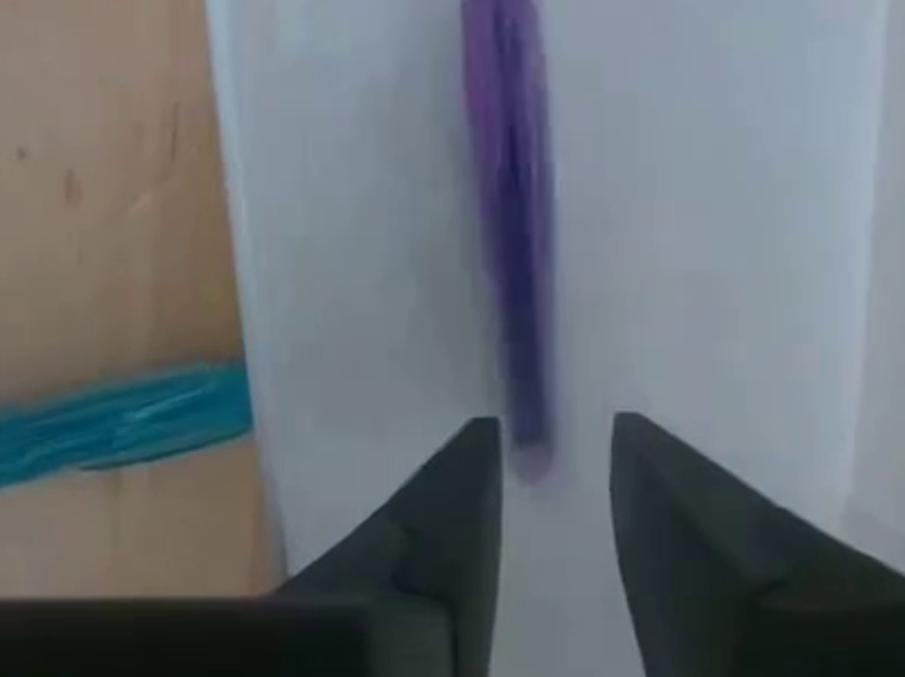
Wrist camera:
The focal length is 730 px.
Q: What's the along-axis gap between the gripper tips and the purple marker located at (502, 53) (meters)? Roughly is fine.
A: 0.04m
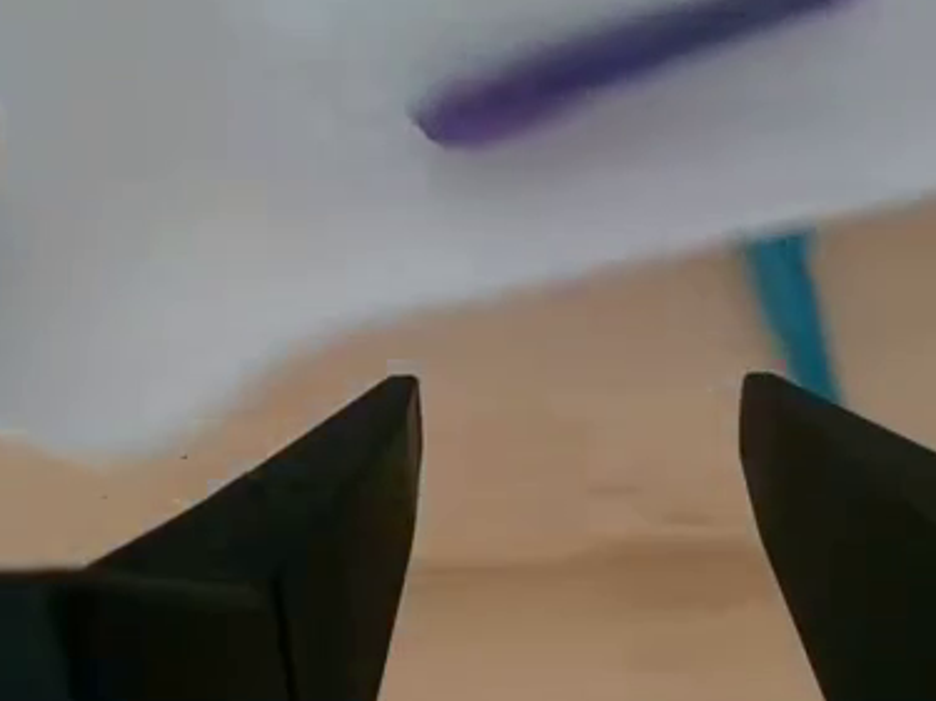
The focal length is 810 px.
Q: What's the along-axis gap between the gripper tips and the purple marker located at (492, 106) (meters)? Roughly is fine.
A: 0.07m
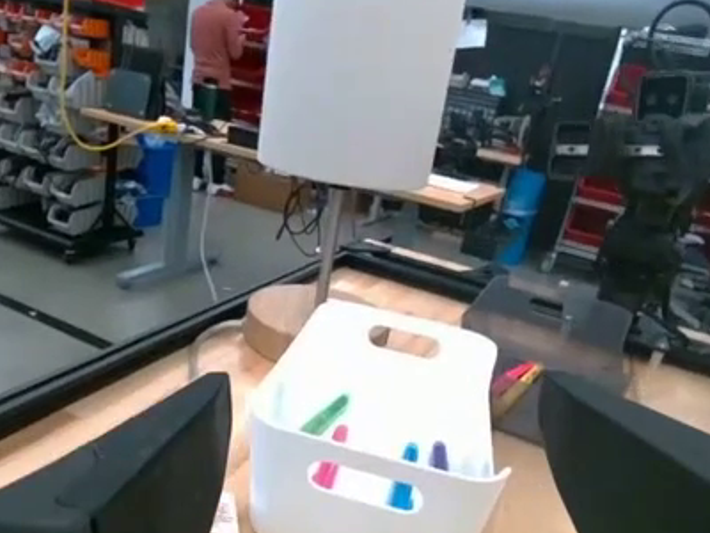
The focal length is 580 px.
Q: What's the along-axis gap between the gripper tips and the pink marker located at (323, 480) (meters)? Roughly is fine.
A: 0.16m
